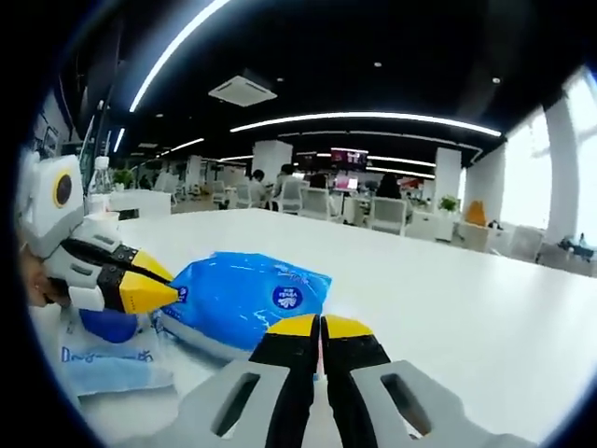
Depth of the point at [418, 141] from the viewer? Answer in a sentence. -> The distance between the lens and the point at [418, 141] is 454.0 centimetres.
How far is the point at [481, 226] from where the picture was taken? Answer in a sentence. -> The camera sees the point at [481, 226] at a depth of 211.8 centimetres.
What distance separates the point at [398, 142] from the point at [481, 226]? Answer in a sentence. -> The distance of the point at [398, 142] from the point at [481, 226] is about 341.4 centimetres.
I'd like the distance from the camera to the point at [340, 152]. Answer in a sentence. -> The estimated depth of the point at [340, 152] from the camera is 313.1 centimetres.
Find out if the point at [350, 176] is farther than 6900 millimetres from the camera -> No
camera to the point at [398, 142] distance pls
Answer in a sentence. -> In camera coordinates, the point at [398, 142] has a depth of 467.4 centimetres.
